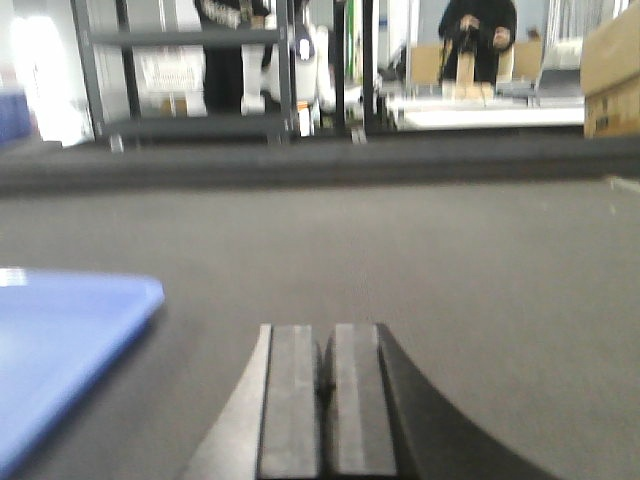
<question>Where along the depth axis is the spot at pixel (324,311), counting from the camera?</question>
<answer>approx. 19.3 inches</answer>
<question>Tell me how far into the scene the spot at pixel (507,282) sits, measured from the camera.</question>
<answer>approx. 21.0 inches</answer>
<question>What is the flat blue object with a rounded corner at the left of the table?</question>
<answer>It looks like a blue tray or mat.</answer>
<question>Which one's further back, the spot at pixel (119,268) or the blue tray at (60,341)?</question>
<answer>the spot at pixel (119,268)</answer>
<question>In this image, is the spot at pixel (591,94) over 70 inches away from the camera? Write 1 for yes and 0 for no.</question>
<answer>0</answer>
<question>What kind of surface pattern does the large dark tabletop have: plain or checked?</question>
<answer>Plain, with no checks</answer>
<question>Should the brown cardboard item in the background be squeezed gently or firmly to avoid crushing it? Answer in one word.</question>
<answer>Gently</answer>
